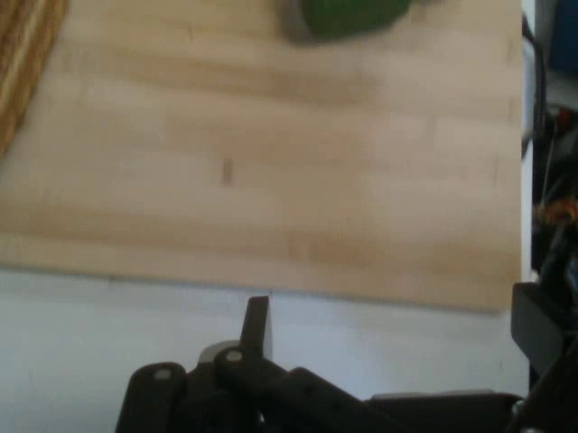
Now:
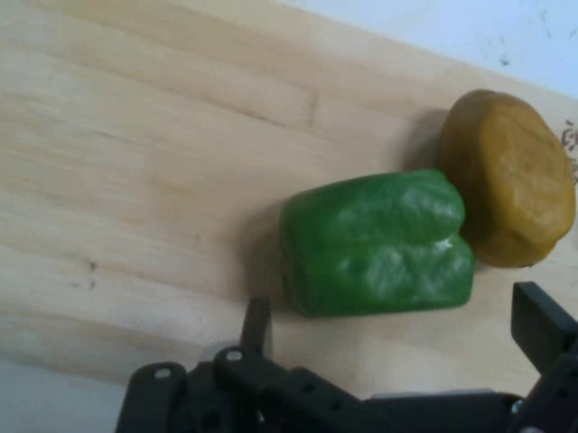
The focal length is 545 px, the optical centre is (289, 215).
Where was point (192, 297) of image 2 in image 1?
[248, 40]
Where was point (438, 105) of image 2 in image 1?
out of view
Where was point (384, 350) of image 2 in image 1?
[378, 62]
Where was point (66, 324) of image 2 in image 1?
[177, 61]
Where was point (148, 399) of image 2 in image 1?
on the gripper
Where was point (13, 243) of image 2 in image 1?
[138, 18]
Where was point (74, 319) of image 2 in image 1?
[181, 58]
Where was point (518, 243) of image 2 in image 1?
out of view
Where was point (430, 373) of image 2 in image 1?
[411, 73]
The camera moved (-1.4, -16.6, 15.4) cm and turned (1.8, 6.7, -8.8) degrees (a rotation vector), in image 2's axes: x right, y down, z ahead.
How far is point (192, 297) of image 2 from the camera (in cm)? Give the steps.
Same point in image 1: (248, 40)
Lens distortion: small
Without the rotation = (248, 40) rotated by (-1.8, -6.7, 8.8) degrees = (210, 47)
Parallax in y = 47 - 297 = -250 px
Pixels from centre = 47 - 215 = -168 px
Depth = (focal length · move down - pixels from centre · move ahead) / parallax = (545 · (-16.6) - (-168) · 15.4) / (-250) = (-9047 - (-2587.2)) / (-250) = -6459.8 / (-250) = 25.8 cm
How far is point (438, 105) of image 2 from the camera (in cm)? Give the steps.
Same point in image 1: out of view, so can't triangulate
Estimated depth ≈ 31.0 cm
